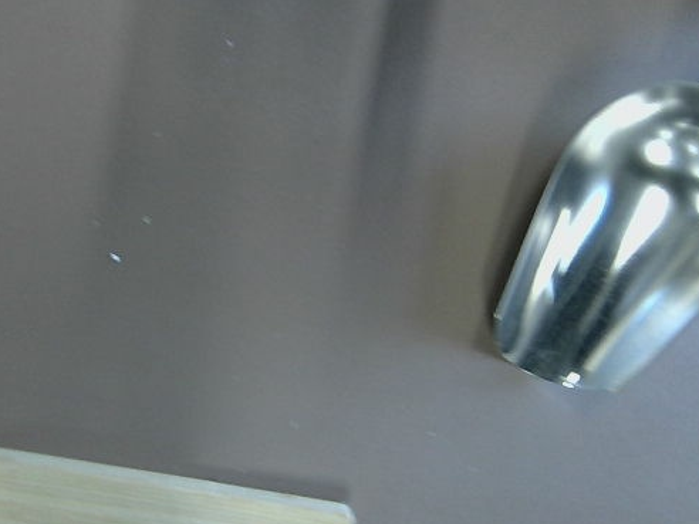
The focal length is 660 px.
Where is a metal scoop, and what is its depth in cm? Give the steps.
Pixel: (617, 266)
Edges: (572, 386), (694, 82)
Apparent span = √((694 − 572)² + (386 − 82)²) = 328 px
Real span ≈ 15.0 cm
Depth = focal length × real span / apparent span = 660 × 15.0 / 328 = 30.2 cm
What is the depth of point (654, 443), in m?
0.327
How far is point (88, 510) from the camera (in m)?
0.297
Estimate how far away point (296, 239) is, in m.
0.324
